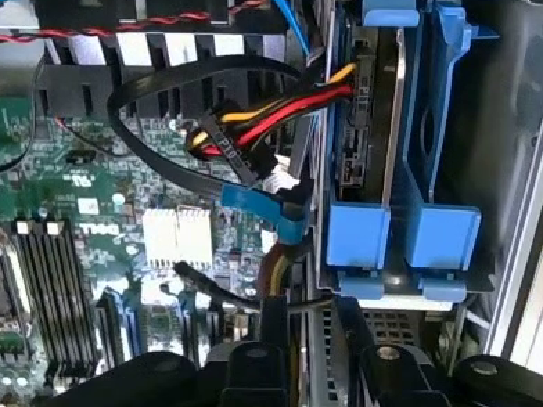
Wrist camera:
Estimate, in the real 3D scene, the distance from the surface at (15, 388) to the disk @ (376, 122). No need to be exact.
around 403 millimetres

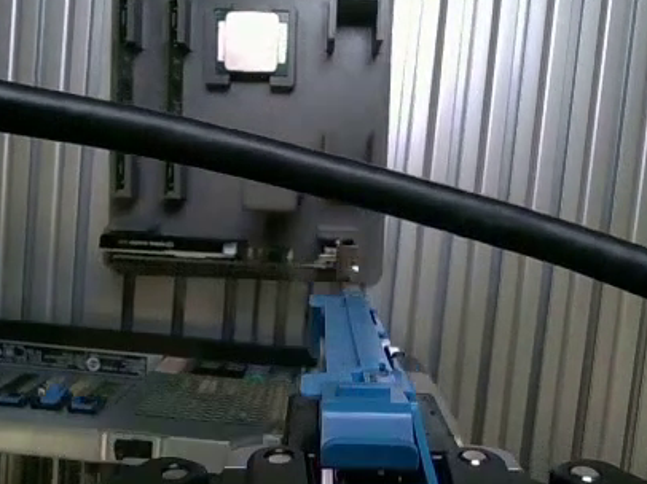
Estimate, in the real 3D scene, the distance from the surface at (466, 260) to the square chip @ (252, 40). No need to be exact.
around 225 millimetres

